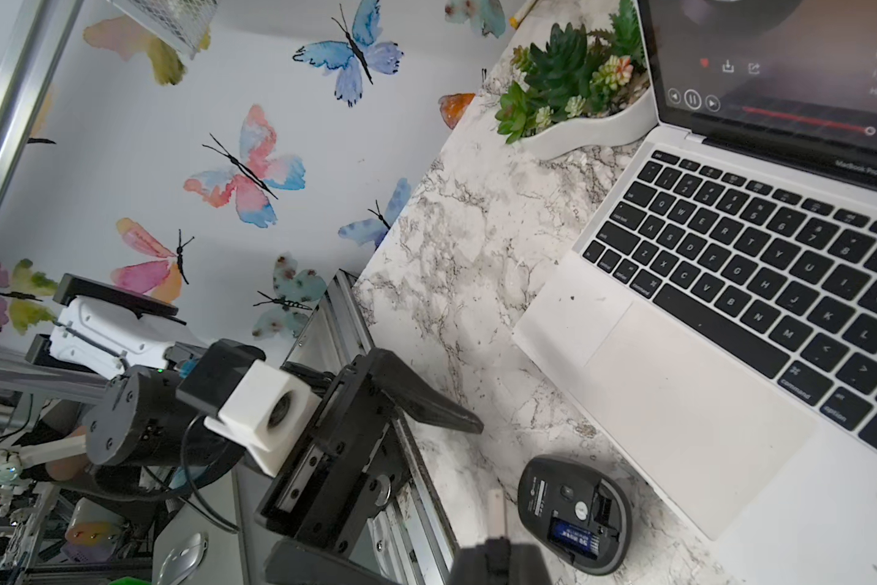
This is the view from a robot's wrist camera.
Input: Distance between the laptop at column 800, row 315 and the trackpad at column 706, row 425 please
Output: roughly 8.0 cm
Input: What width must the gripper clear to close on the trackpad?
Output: roughly 8.7 cm
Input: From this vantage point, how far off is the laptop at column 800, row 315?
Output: roughly 24.1 cm
